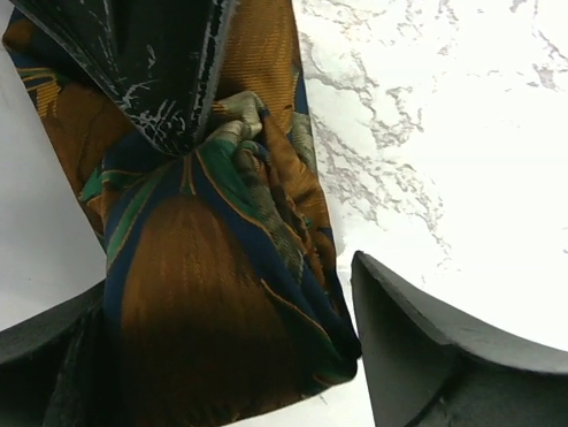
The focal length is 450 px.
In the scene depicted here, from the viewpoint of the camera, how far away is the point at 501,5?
0.484ft

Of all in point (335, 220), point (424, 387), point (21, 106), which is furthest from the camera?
point (335, 220)

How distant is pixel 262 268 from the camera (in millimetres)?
96

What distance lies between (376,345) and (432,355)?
0.129 ft

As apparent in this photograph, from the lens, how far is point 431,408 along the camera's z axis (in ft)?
0.28

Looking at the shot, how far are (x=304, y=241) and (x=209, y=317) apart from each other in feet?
0.10

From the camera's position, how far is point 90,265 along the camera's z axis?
0.15 meters

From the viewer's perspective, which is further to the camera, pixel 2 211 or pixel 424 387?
pixel 2 211

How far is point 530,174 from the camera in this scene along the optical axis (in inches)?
6.60

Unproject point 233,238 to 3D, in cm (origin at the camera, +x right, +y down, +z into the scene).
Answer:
(-1.1, 0.5, 9.7)

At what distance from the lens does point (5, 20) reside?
0.12m

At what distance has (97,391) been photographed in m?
0.10

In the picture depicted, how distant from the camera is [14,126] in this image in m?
0.13

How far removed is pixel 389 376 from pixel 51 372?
0.08 metres

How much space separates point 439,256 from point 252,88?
0.311 feet

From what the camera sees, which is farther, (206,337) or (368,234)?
(368,234)

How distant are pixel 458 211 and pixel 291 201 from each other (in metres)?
0.08

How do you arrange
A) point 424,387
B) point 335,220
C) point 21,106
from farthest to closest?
point 335,220 > point 21,106 > point 424,387

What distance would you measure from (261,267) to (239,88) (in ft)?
0.18

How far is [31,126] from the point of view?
0.13 meters

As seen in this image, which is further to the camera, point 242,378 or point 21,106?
point 21,106

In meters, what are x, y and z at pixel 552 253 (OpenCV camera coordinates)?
(0.104, 0.016, 0.180)

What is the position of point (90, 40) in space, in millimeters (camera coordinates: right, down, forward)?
(-44, -39, 98)
